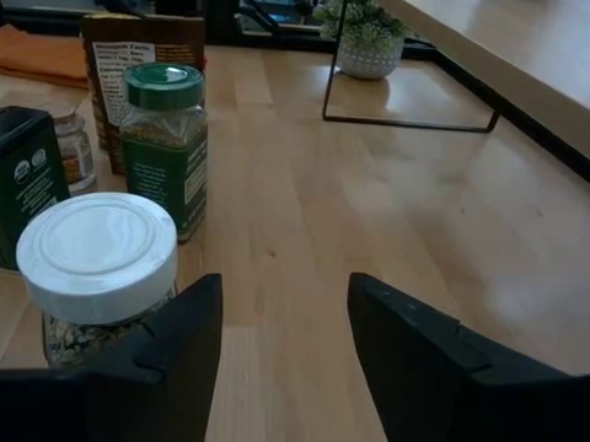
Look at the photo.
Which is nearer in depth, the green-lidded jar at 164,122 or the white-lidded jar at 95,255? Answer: The green-lidded jar at 164,122 and the white-lidded jar at 95,255 differ in depth, and the closer of them is the white-lidded jar.
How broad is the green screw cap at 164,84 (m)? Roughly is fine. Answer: For the green screw cap at 164,84, the width is 0.04 m.
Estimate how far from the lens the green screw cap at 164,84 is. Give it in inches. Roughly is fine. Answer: The green screw cap at 164,84 is at a depth of 9 in.
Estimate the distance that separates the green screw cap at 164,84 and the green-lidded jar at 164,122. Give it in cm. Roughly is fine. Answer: Straight-line distance, the green screw cap at 164,84 to the green-lidded jar at 164,122: 2 cm.
